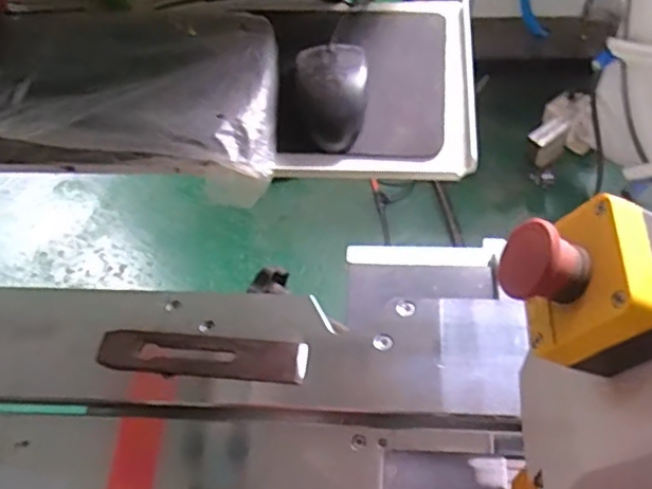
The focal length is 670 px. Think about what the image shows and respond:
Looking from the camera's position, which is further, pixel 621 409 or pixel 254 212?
pixel 254 212

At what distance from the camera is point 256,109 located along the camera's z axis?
543 mm

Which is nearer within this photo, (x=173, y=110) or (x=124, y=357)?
(x=173, y=110)

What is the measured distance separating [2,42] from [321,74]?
0.308 metres

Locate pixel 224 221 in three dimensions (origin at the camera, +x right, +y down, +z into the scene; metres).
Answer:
(-0.286, -0.065, 1.915)

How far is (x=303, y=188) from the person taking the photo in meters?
1.943

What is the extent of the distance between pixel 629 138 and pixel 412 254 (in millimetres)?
895

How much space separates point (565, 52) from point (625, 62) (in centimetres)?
43.5

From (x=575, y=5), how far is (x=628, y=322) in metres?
1.879

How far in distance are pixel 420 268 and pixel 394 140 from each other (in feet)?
1.832

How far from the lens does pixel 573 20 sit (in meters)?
1.958

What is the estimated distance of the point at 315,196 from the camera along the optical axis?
1936mm

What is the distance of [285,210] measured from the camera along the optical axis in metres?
1.934

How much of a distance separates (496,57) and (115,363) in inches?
68.00

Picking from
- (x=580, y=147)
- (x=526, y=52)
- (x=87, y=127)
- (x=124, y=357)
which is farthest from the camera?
(x=526, y=52)

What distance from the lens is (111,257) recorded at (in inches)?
73.80

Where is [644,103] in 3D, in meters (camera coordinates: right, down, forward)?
(0.760, -0.338, 1.591)

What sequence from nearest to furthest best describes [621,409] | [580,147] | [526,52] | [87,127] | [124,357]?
1. [621,409]
2. [87,127]
3. [124,357]
4. [580,147]
5. [526,52]

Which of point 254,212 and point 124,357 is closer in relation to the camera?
point 124,357

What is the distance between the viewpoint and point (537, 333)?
338mm

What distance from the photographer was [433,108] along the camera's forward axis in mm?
549

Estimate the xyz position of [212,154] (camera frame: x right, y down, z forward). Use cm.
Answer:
(-8.5, -6.8, 50.8)

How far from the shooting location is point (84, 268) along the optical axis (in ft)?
6.128
